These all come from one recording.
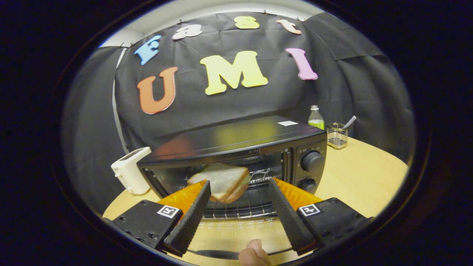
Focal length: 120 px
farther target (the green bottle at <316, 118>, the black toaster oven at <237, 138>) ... the green bottle
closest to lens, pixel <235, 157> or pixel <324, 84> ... pixel <235, 157>
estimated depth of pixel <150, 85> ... 544 millimetres
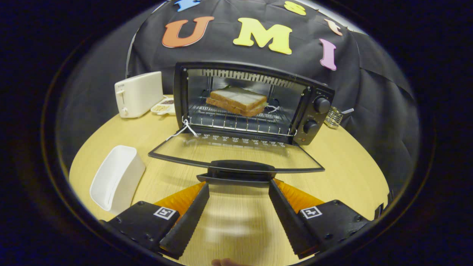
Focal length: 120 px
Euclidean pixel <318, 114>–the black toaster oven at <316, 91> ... 62 millimetres
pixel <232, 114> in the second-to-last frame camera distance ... 608 millimetres
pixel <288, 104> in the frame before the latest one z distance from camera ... 614 millimetres
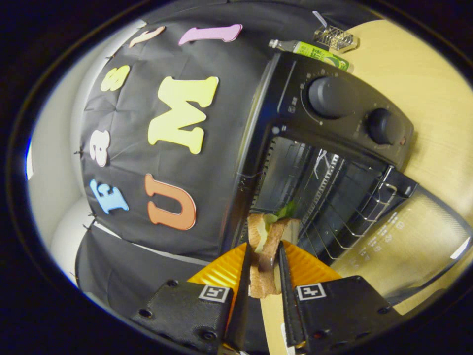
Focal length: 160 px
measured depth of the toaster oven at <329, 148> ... 111 millimetres
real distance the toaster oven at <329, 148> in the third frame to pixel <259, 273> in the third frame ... 133 millimetres
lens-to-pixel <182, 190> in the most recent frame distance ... 672 millimetres
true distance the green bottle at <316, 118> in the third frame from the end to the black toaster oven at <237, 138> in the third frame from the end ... 331 millimetres
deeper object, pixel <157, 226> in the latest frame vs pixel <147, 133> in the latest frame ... pixel <157, 226> in the latest frame
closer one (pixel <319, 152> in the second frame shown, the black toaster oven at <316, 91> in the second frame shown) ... the black toaster oven at <316, 91> in the second frame shown
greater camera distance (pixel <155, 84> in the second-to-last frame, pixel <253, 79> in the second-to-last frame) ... pixel <155, 84> in the second-to-last frame
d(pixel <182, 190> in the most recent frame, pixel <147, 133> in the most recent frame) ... 347 millimetres
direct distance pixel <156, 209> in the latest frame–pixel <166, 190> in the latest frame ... 151 millimetres
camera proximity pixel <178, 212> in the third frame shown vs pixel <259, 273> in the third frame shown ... pixel <259, 273> in the third frame shown
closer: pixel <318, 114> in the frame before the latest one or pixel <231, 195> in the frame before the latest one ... pixel <231, 195> in the frame before the latest one
